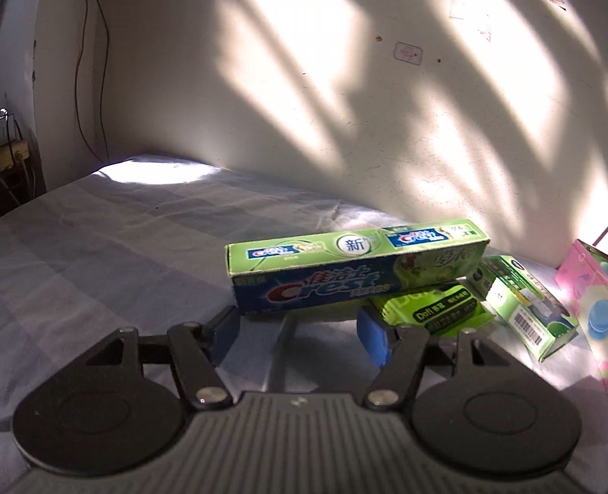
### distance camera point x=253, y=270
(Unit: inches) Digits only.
6.5

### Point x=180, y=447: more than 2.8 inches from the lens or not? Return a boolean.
False

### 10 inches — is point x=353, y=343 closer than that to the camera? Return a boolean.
True

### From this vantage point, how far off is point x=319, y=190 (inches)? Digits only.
16.2

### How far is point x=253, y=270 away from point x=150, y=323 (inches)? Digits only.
3.2

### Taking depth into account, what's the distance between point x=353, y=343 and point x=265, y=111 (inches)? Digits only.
12.8

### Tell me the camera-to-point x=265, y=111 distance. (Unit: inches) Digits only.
14.6

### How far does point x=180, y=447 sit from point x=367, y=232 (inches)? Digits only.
7.0

